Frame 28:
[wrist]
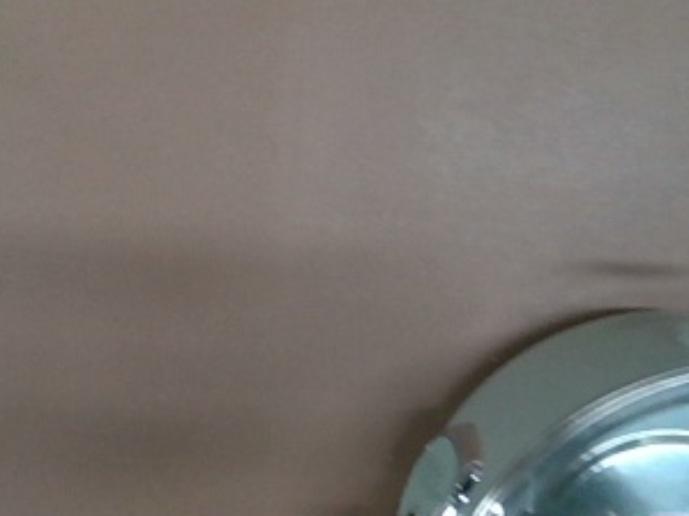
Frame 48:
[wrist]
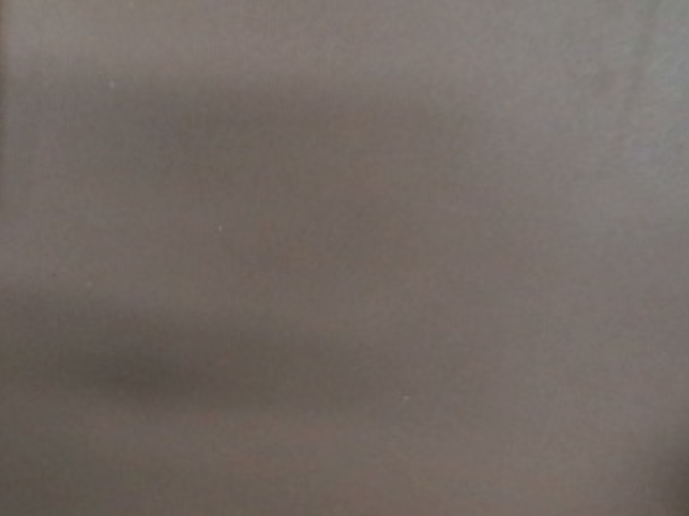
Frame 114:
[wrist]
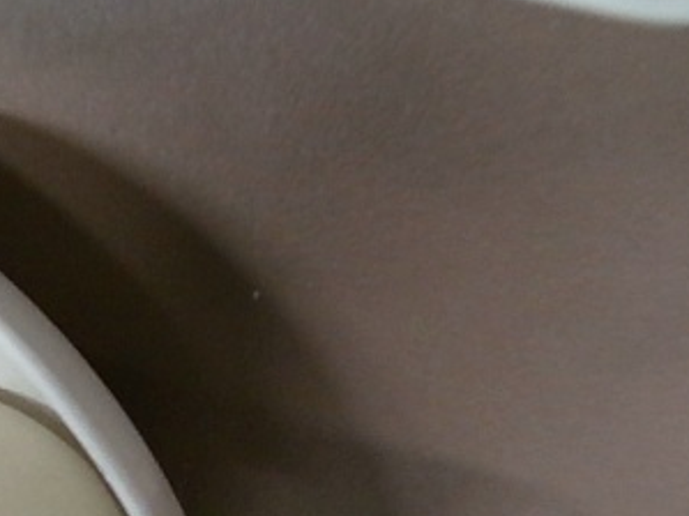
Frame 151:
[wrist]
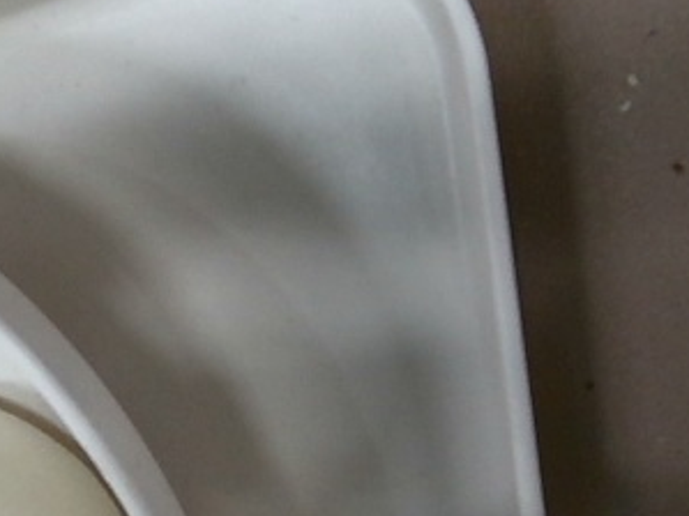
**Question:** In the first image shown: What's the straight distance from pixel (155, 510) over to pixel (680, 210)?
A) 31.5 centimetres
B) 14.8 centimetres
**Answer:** A

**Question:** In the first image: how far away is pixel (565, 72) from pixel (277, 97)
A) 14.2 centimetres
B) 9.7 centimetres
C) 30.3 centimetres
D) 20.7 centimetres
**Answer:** A

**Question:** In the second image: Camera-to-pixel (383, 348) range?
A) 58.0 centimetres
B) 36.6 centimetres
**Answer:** B

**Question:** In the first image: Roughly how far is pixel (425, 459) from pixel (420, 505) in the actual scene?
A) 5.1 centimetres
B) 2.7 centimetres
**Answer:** B

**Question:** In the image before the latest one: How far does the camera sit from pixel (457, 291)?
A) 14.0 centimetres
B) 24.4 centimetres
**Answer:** A

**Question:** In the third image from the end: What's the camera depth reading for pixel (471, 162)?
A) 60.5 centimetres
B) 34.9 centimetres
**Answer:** B

